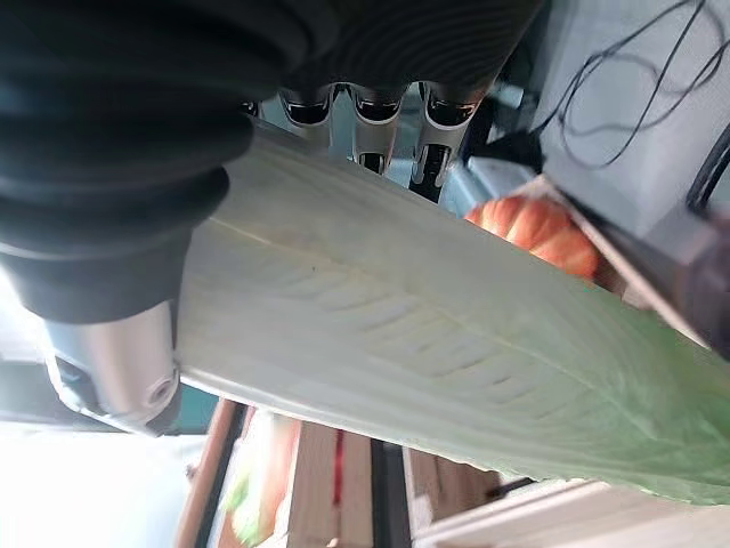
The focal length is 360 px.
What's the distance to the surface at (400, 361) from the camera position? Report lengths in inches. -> Somewhere near 3.8 in.
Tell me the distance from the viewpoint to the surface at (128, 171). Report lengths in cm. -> 5.0 cm, roughly.
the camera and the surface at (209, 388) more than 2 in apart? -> Yes
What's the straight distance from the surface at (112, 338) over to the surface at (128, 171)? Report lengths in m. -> Just about 0.031 m.
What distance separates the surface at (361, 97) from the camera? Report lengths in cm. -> Depth: 11.5 cm.
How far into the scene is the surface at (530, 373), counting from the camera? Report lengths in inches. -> Close to 4.3 in.
